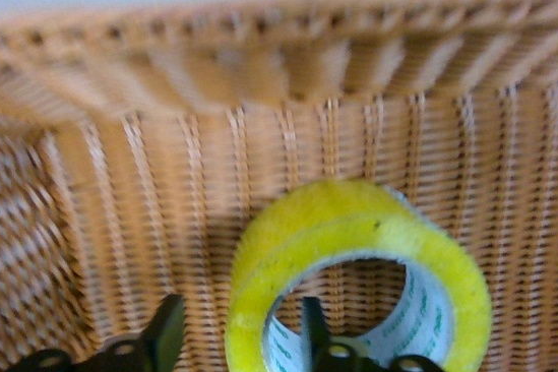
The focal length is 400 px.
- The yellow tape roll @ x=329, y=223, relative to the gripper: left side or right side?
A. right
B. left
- A.
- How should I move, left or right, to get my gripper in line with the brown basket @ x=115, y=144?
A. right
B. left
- B.
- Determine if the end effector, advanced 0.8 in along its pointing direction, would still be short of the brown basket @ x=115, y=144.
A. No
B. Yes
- B.
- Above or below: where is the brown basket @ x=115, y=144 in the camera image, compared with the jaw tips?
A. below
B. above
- B.
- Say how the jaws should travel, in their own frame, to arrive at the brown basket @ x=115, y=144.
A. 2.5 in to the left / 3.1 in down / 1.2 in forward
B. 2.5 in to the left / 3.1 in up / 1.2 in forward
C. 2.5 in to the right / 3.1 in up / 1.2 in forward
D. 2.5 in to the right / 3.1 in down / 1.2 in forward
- B.
